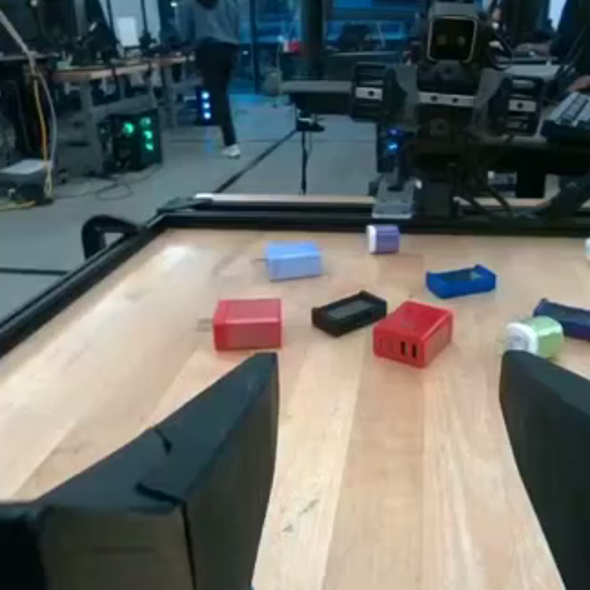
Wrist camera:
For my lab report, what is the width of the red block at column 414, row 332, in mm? A gripper closing on the red block at column 414, row 332 needs an opening of about 58 millimetres.
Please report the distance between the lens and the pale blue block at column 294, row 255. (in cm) The estimated depth of the pale blue block at column 294, row 255 from the camera is 63.1 centimetres.
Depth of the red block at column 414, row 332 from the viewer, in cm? The red block at column 414, row 332 is at a depth of 46.2 centimetres.
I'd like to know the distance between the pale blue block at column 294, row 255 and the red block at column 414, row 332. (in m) The actual distance between the pale blue block at column 294, row 255 and the red block at column 414, row 332 is close to 0.209 metres.
